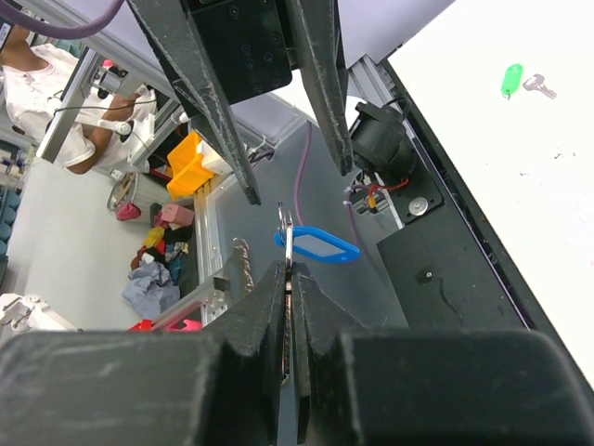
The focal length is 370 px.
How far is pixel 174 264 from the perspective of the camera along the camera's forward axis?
2489 mm

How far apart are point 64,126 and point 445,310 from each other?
0.819 meters

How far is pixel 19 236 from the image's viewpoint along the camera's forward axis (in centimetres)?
209.8

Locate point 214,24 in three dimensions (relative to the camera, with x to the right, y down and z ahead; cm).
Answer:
(-3.7, -9.2, 16.9)

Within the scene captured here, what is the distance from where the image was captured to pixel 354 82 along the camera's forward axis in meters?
0.746

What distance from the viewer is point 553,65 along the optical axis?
19.41 inches

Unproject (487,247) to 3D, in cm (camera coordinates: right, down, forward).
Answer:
(25.4, 3.4, 47.9)

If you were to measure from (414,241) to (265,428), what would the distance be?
50.6 cm

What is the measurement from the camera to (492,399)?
0.030 m

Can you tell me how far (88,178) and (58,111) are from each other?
2192 millimetres

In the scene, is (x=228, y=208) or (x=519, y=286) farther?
(x=228, y=208)

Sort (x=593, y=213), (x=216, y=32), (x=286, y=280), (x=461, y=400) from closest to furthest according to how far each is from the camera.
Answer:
(x=461, y=400)
(x=286, y=280)
(x=216, y=32)
(x=593, y=213)

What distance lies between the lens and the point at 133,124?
136.0cm

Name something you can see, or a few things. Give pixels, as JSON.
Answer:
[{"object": "thin keyring", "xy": [288, 230]}]

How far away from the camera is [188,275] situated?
2378 mm

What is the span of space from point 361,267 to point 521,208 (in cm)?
24.1

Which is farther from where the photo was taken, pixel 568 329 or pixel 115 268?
pixel 115 268

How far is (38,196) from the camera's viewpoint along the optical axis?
2.319 meters
